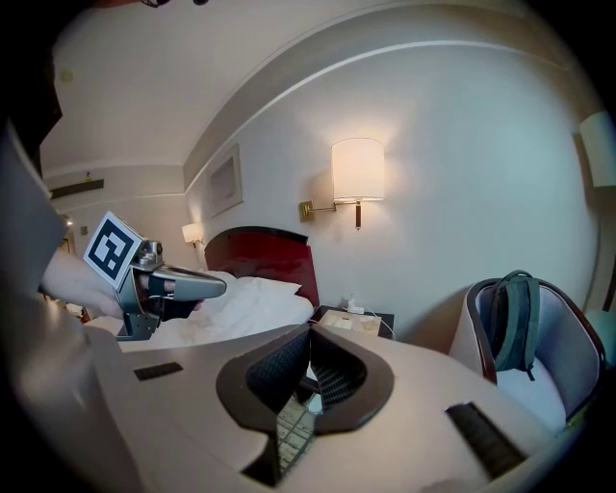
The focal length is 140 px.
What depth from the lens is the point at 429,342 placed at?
69.4cm

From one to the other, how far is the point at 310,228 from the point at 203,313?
911 mm

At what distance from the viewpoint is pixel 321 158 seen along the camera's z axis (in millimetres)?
822

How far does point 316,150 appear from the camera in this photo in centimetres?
82.7

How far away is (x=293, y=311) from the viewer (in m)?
0.912

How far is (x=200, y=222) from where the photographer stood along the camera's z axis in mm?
2014

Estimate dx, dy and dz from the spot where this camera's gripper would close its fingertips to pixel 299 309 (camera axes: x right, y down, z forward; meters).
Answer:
(-0.051, 0.354, 0.840)

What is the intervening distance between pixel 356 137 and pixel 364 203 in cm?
39.5

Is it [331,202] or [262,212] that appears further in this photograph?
[262,212]

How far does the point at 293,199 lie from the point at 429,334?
130.4 centimetres

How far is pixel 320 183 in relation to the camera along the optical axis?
2.843 ft

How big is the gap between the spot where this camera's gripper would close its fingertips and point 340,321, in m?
0.752

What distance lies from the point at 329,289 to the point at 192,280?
0.934 m

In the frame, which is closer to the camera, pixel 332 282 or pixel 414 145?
pixel 414 145

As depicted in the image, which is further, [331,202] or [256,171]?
[256,171]

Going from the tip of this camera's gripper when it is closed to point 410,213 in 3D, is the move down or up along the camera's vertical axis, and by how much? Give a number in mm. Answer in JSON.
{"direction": "up", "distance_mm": 243}

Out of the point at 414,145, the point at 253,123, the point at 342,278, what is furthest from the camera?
the point at 253,123

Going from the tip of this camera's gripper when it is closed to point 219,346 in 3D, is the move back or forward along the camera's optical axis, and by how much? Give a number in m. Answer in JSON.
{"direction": "back", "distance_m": 0.044}

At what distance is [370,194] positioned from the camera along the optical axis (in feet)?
1.785

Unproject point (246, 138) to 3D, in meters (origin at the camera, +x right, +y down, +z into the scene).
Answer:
(-0.584, -1.063, 1.122)

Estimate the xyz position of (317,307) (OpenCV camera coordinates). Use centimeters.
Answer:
(6.8, 44.8, 107.8)

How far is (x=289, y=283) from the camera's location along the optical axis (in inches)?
43.48

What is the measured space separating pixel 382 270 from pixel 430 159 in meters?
0.655

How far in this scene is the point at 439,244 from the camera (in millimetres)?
601

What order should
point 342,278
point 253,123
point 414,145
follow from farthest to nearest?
point 253,123 → point 342,278 → point 414,145

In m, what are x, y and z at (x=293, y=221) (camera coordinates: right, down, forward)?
(-0.111, -0.204, 1.045)

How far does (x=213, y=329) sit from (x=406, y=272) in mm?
1079
